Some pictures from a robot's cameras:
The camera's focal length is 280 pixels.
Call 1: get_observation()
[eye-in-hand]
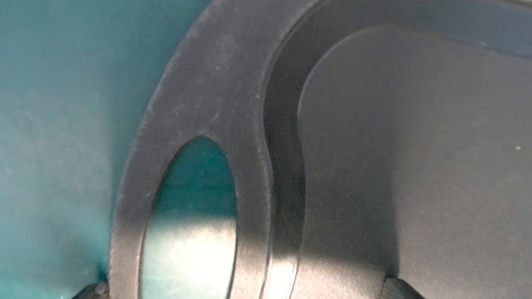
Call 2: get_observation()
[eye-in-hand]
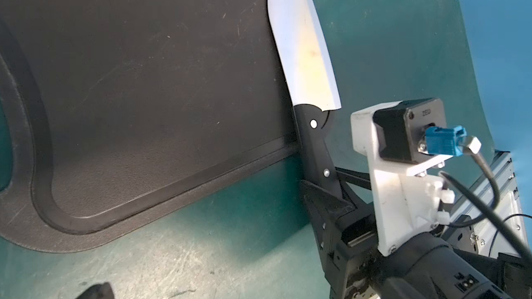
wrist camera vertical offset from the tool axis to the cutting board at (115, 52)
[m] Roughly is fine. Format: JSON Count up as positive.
{"up_m": 0.04}
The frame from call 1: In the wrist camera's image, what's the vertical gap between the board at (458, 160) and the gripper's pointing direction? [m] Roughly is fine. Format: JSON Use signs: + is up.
{"up_m": 0.04}
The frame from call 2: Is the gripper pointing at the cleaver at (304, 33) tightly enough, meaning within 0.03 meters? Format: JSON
{"estimate": false}
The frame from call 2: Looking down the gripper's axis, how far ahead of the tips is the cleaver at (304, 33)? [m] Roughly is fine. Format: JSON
{"estimate_m": 0.23}
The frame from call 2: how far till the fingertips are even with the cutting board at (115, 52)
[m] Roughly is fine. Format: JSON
{"estimate_m": 0.14}
